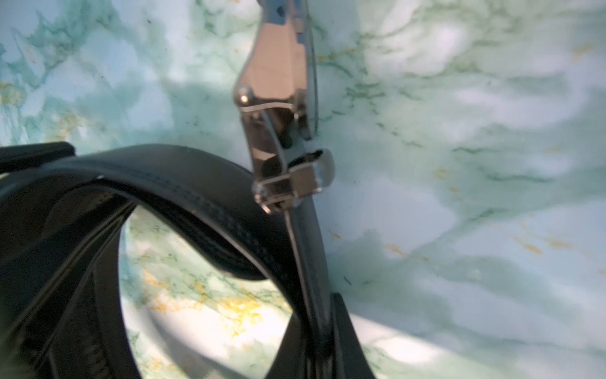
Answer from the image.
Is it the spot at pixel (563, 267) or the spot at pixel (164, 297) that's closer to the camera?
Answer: The spot at pixel (563, 267) is the nearer one.
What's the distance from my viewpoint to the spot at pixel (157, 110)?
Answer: Estimated at 11.2 cm.
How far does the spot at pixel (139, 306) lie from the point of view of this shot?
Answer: Depth: 16.4 cm.
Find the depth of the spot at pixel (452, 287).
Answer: The spot at pixel (452, 287) sits about 8.1 cm away.
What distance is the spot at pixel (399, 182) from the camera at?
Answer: Somewhere near 7.9 cm.
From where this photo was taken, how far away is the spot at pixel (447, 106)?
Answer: Roughly 6.9 cm from the viewpoint.
